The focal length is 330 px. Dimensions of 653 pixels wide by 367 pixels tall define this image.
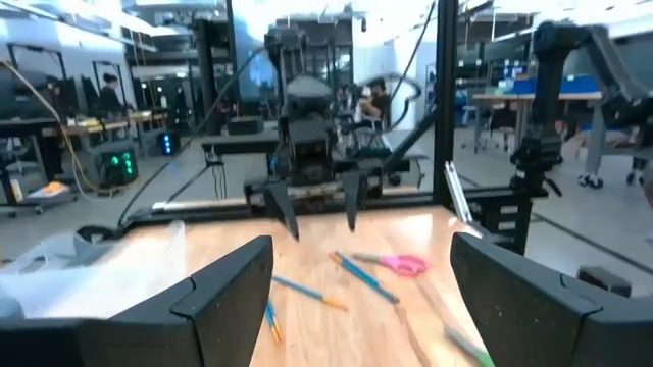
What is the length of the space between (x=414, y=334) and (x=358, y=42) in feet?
18.97

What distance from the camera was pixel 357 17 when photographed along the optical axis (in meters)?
5.44

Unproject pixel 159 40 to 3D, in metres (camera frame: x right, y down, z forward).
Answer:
(-2.751, -2.383, 5.321)

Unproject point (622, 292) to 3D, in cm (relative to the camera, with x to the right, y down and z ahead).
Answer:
(33.4, 12.0, 37.2)

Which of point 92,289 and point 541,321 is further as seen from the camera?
point 92,289

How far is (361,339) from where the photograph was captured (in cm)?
38.1

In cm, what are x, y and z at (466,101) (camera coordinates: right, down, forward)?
(219.5, -136.4, 524.8)

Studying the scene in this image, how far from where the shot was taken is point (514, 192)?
32.74 inches

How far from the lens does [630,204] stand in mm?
3050

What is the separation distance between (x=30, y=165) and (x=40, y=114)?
76.0cm

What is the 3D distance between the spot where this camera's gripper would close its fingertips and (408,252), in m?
0.50

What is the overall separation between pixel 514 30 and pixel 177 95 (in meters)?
5.50

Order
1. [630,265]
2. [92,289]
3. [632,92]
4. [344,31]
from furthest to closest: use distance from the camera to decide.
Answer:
[344,31] → [630,265] → [632,92] → [92,289]

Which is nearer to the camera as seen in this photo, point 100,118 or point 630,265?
point 630,265

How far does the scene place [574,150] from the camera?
4.03 m

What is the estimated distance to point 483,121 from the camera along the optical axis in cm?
521.3

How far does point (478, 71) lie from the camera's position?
16.972 feet

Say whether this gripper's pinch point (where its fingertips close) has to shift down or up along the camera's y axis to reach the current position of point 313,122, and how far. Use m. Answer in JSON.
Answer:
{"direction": "up", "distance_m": 0.101}

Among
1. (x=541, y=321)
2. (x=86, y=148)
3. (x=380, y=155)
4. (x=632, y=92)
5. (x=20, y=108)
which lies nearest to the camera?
(x=541, y=321)

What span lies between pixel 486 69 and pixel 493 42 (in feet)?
1.35

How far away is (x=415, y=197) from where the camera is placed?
845 millimetres

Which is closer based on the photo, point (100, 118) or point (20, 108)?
point (20, 108)

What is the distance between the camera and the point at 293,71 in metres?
0.59

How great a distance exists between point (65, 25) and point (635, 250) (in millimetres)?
6963

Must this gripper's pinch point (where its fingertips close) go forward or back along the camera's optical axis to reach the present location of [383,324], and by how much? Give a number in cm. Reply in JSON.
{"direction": "forward", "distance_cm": 29.5}

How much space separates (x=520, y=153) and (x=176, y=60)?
19.019ft

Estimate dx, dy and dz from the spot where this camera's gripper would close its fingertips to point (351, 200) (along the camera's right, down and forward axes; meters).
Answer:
(0.017, -0.003, 0.295)
